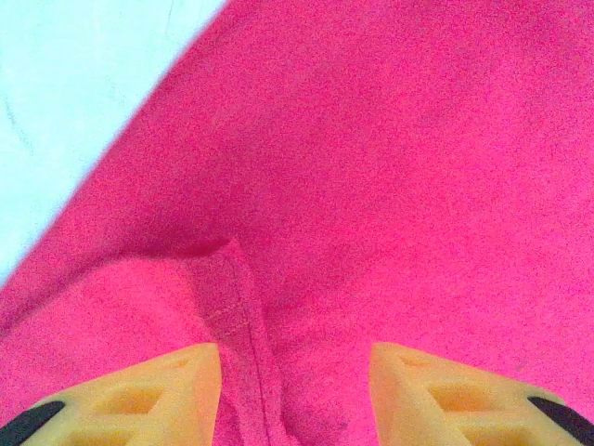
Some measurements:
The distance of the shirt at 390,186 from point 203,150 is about 6.0 cm.
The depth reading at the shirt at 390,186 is 11.8 cm.
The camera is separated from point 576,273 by 13.6 cm.
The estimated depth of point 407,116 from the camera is 11.1 cm.
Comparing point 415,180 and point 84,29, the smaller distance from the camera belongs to point 84,29.
